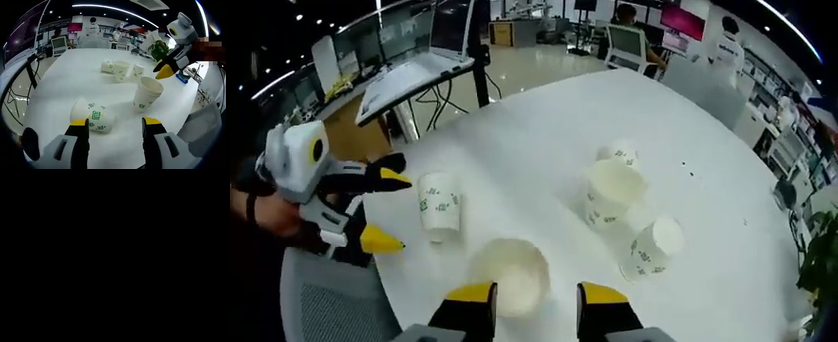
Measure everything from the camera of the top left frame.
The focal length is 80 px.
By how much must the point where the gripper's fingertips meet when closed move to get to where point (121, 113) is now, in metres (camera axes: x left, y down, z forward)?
(-0.021, 0.034, 0.084)

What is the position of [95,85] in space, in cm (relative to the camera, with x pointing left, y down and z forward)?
(7.9, 0.4, 29.6)

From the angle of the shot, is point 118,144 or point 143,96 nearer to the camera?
point 118,144

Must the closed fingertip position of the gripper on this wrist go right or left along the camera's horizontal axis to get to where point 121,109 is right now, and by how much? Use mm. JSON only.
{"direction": "right", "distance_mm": 25}

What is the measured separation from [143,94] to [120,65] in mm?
161

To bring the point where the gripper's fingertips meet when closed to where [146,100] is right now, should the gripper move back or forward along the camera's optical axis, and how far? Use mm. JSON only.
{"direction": "forward", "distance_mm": 51}

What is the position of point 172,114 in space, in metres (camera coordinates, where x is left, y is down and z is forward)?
(-0.233, 0.120, 0.215)

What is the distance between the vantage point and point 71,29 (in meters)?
1.717

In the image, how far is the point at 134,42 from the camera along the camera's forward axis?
3.811 metres

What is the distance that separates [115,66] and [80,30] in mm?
2871

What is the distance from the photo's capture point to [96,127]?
4.66 inches

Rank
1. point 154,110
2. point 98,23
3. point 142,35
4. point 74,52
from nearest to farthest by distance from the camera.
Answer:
point 154,110
point 74,52
point 98,23
point 142,35

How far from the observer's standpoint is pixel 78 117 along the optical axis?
0.115 metres

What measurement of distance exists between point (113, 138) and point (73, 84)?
0.252 metres

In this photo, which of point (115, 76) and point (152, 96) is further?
point (115, 76)

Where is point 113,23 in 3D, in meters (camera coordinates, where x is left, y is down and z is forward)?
(0.076, -4.340, 4.020)

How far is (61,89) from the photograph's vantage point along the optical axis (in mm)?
240

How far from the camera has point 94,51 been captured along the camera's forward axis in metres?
0.792

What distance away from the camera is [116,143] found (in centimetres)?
13.3

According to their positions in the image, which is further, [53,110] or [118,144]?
[53,110]

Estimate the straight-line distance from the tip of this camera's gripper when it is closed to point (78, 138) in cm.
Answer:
7.8

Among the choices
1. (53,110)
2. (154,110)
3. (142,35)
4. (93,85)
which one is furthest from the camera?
(142,35)

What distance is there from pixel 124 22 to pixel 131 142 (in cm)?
644.2

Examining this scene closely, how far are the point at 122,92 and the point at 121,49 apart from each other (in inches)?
120.61

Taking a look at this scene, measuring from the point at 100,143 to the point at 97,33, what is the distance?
2511mm

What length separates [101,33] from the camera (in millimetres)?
2511

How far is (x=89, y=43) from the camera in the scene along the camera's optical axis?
3.036 ft
